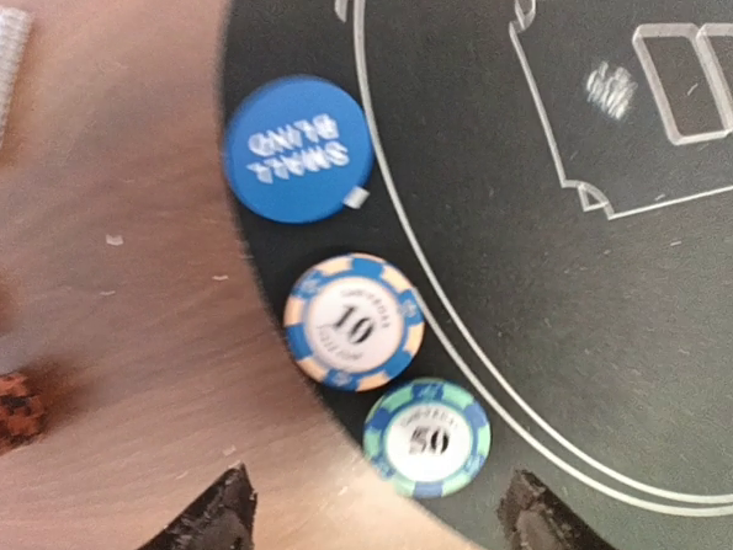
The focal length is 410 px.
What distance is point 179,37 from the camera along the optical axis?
138 mm

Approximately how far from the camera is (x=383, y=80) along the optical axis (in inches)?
5.01

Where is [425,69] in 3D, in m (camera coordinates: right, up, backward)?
(0.019, 0.068, -0.126)

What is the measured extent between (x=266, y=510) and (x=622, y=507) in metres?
0.139

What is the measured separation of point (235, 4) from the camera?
0.436ft

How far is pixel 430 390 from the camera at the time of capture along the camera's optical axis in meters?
0.123

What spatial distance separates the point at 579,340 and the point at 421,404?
0.184ft

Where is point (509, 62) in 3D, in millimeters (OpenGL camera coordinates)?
(48, 72, -122)

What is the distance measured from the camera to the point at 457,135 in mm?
125

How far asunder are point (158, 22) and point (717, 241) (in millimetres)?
239

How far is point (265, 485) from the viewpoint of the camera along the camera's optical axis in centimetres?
14.0

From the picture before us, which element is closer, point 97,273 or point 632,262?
point 632,262

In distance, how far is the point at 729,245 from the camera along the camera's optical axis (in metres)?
0.114

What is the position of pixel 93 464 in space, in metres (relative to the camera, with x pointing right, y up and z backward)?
(-0.129, -0.088, -0.152)

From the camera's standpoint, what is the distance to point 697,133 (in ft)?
0.373

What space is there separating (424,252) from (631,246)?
7.1cm

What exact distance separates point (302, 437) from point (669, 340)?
0.135 m

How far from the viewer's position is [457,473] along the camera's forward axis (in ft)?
0.399

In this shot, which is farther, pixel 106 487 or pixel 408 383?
pixel 106 487

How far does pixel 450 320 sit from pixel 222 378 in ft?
0.271
